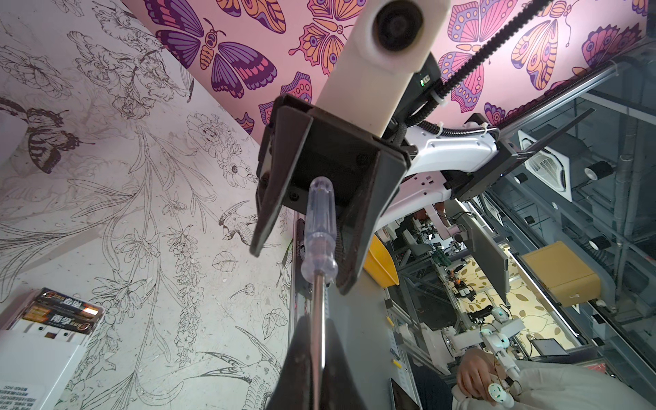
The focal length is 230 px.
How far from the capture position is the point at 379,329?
715 mm

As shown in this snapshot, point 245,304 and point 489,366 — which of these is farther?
point 489,366

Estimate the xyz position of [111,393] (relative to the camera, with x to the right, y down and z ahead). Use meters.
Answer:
(-0.179, 0.160, 0.203)

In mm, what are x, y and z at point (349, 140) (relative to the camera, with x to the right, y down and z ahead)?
(22, -35, 146)

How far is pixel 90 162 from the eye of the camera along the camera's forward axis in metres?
0.276

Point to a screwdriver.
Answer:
(319,227)

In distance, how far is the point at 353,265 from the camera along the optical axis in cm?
10.5

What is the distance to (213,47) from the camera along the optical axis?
56.6 centimetres

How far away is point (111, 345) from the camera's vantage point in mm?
217

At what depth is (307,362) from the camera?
0.068m

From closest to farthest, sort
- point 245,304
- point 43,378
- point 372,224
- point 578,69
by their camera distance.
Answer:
point 372,224 → point 43,378 → point 245,304 → point 578,69

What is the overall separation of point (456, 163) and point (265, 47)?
0.503 meters

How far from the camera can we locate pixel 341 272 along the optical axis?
11.4 centimetres

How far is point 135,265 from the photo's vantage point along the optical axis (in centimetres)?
26.4

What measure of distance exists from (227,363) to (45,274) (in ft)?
0.671

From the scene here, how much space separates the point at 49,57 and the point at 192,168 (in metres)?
0.206

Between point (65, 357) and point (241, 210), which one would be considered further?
point (241, 210)

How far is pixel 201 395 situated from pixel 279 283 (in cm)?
20.6
